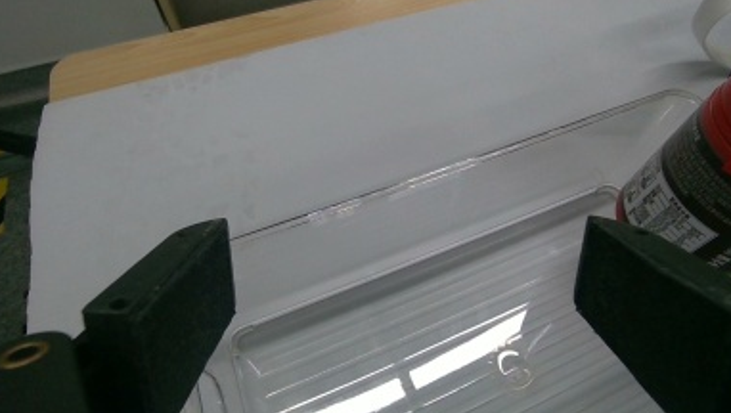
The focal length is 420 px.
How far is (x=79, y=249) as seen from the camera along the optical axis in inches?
9.69

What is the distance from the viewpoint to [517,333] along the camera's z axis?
0.698 feet

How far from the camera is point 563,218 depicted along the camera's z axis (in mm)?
254

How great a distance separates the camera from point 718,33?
1.216ft

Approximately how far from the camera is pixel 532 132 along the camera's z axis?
0.983 ft

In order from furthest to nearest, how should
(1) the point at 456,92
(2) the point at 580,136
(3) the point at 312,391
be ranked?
(1) the point at 456,92, (2) the point at 580,136, (3) the point at 312,391

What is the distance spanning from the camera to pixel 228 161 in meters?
0.286

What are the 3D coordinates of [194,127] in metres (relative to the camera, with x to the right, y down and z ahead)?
(-0.126, -0.059, 0.306)

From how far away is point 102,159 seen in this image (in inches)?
11.34

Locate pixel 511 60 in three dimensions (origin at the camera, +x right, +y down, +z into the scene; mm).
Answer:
(122, -122, 349)

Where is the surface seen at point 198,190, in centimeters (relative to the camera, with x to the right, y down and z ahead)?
(-11.0, -1.1, 27.1)

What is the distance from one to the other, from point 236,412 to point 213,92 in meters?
0.238

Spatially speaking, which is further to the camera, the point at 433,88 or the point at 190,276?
the point at 433,88

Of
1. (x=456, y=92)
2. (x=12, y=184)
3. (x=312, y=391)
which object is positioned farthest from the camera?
(x=12, y=184)

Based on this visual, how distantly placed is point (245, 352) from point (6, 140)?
118.8cm

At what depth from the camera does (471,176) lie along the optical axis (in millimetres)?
275

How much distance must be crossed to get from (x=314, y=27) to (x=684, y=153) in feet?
1.128

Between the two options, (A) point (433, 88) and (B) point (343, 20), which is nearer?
(A) point (433, 88)

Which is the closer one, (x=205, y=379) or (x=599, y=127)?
(x=205, y=379)

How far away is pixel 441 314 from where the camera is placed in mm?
220

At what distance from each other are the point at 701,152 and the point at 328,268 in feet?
0.575

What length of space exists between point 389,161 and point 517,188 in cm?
8.6

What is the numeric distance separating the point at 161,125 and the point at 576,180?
0.969 ft
